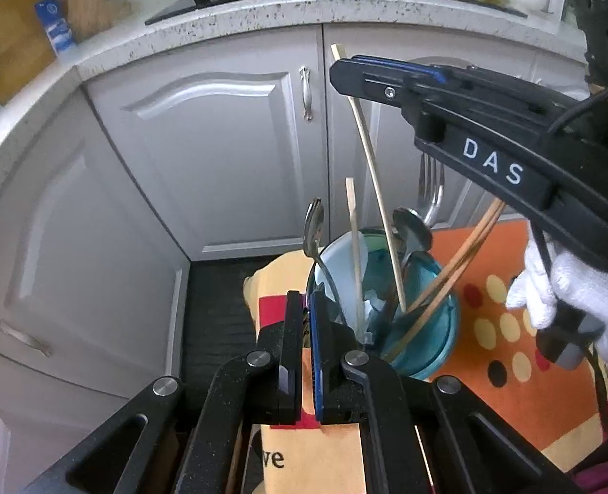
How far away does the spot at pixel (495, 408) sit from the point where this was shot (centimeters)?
25.7cm
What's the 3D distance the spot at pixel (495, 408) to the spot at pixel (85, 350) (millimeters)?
616mm
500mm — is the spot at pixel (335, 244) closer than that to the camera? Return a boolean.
true
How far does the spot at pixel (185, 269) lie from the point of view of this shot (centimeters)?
89.6cm
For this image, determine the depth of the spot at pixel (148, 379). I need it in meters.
0.583m
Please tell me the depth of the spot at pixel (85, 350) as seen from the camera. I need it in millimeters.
395mm
